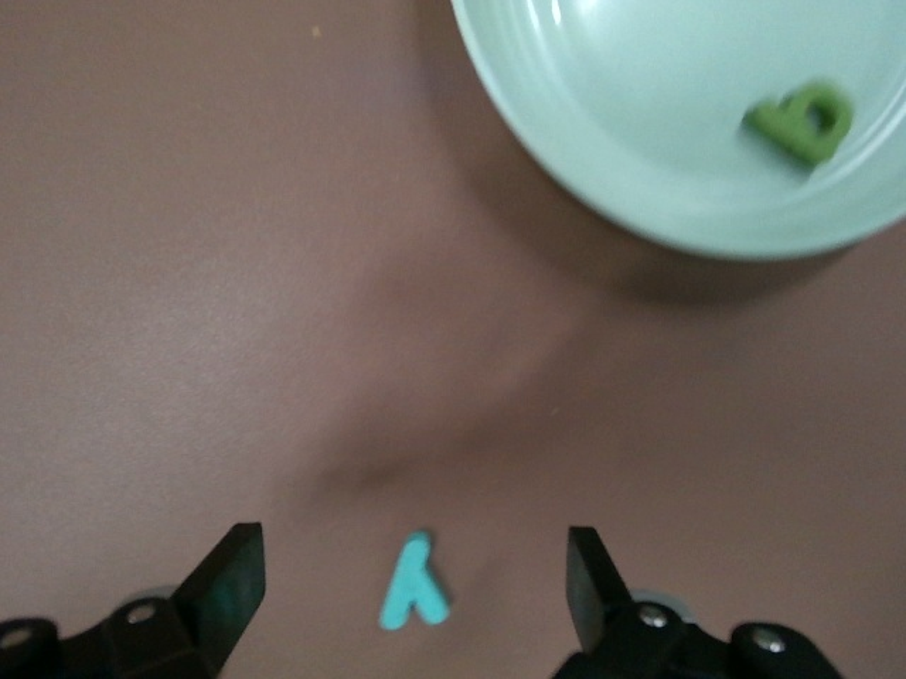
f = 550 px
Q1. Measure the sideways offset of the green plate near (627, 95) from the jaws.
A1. Right by 69 mm.

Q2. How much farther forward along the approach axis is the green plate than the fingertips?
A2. 35 mm.

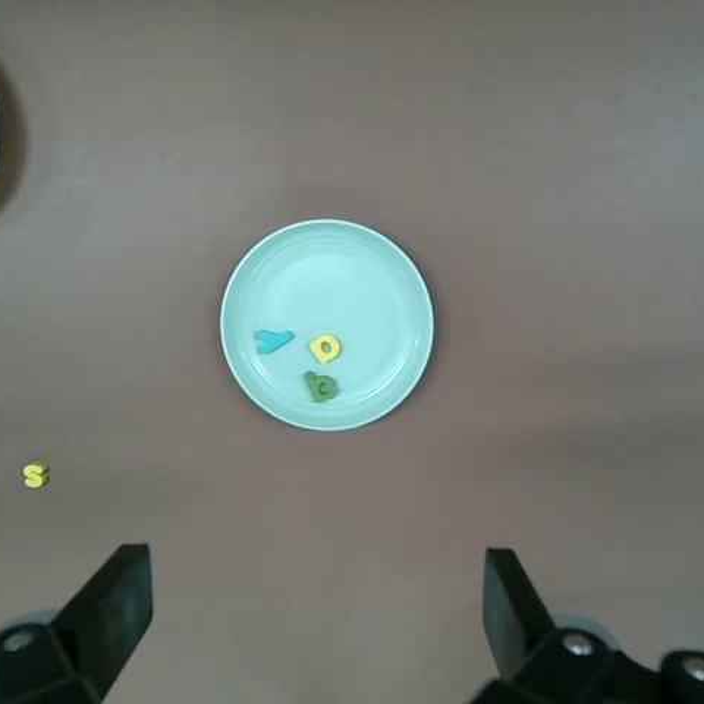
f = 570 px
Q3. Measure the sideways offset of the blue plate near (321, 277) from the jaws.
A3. Left by 22 mm.

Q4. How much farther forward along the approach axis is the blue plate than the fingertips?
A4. 389 mm.

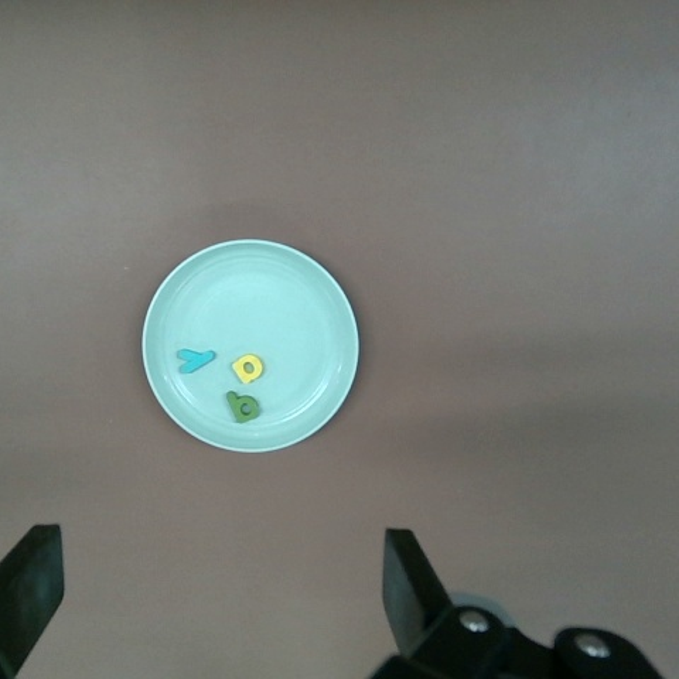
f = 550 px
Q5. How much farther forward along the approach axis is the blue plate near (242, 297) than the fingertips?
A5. 360 mm.

